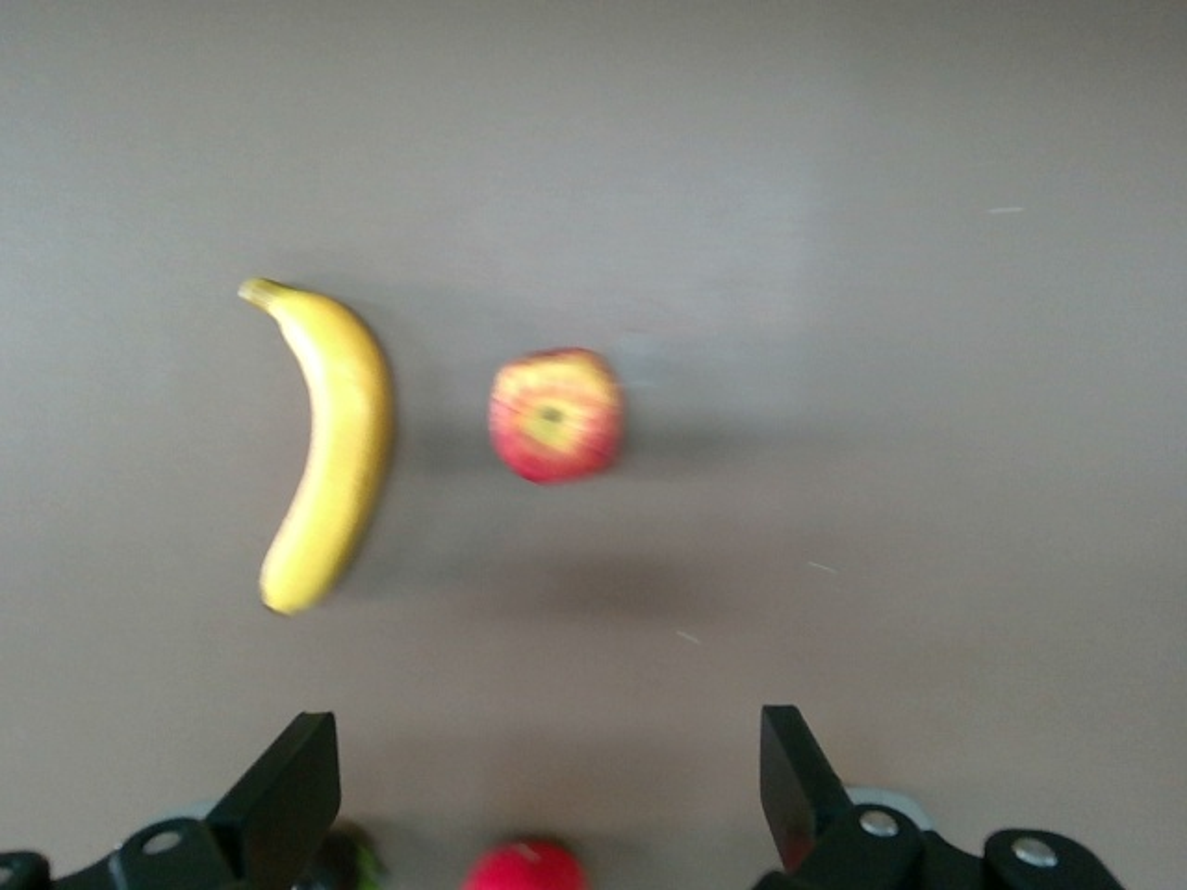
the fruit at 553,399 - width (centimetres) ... 6.5
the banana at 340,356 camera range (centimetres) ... 38.2
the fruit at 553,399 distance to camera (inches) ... 13.8
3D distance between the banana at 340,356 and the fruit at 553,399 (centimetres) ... 12.2
